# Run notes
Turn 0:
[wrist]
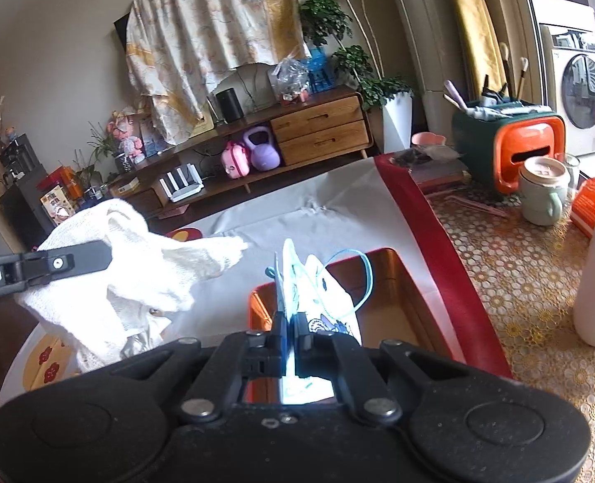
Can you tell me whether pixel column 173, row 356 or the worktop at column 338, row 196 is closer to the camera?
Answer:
pixel column 173, row 356
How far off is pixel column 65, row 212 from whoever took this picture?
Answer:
1857 mm
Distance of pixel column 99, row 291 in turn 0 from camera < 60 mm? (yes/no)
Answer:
no
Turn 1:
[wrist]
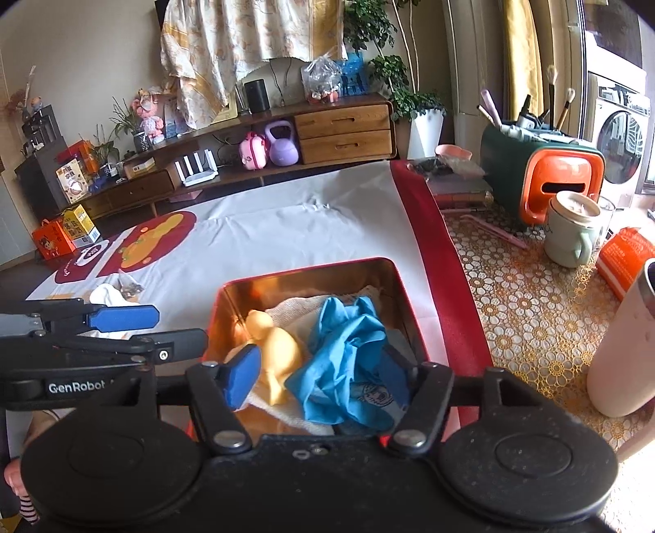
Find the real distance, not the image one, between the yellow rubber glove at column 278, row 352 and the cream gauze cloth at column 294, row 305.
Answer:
86 mm
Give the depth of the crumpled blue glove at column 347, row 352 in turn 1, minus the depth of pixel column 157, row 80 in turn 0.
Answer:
-1285 mm
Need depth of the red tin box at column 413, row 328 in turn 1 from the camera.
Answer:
224 mm
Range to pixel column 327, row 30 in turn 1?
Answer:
1234 mm
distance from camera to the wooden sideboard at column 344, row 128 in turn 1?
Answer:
1410 mm
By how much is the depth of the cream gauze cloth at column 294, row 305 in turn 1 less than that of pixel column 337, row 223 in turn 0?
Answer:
203 mm
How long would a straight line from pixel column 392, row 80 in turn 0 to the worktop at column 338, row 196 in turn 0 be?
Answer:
1256 mm
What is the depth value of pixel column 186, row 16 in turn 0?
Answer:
1319 mm
